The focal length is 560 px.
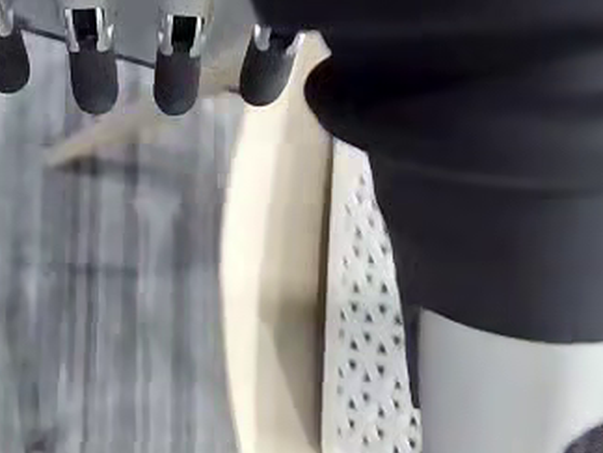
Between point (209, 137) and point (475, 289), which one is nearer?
point (475, 289)

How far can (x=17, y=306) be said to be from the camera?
0.561 m

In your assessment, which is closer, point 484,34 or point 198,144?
point 484,34

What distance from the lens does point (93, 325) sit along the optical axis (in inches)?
24.39

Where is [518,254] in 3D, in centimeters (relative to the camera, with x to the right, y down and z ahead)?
(2.5, 0.3, 7.3)

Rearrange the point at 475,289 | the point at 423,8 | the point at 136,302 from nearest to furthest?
the point at 423,8, the point at 475,289, the point at 136,302

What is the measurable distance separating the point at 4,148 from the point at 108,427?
33.5 cm

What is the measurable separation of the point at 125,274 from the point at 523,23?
0.642 metres

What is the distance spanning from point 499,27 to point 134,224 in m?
0.644

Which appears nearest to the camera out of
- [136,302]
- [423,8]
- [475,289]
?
[423,8]

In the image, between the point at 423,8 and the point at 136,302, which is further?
the point at 136,302

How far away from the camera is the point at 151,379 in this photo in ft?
2.179

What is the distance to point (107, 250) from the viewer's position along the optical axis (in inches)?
25.02

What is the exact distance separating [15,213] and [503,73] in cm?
60.1

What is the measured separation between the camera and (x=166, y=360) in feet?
2.227

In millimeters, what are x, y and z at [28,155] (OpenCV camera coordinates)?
(-301, -77, 577)

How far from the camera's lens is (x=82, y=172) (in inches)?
24.42

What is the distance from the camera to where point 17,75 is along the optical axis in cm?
14.8

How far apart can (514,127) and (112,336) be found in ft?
2.087

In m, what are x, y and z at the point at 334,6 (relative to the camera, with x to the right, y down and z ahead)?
(0.003, -0.024, 0.063)

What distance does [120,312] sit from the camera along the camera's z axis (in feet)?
2.108

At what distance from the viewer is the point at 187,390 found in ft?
2.280

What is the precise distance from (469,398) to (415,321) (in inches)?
0.50
